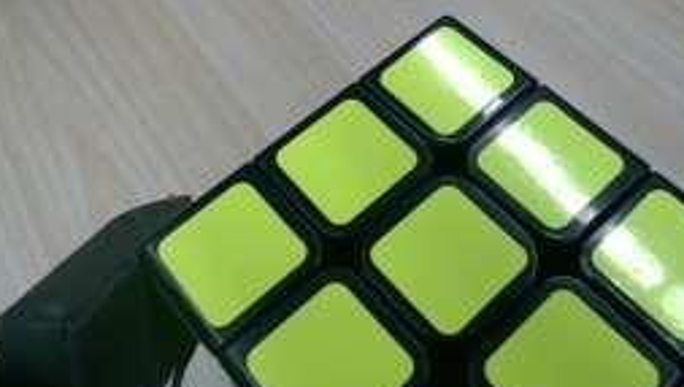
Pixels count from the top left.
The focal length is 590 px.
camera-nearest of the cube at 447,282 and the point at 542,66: the cube at 447,282
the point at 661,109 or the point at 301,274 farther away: the point at 661,109
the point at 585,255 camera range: 66 millimetres
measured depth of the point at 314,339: 64 millimetres
